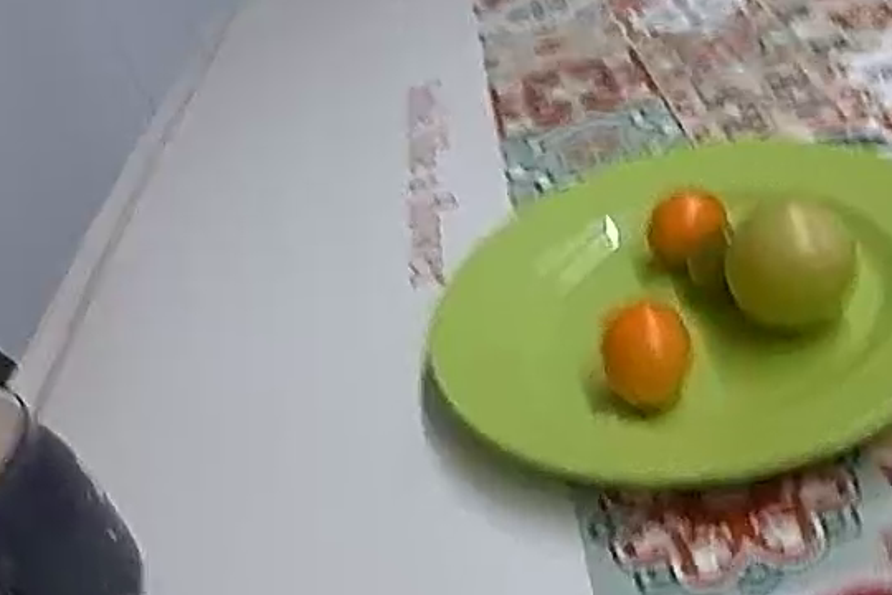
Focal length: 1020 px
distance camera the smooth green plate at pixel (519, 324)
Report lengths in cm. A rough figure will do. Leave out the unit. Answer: 41
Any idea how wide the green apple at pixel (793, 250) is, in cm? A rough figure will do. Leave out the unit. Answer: 5
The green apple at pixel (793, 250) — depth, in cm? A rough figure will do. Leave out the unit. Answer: 35
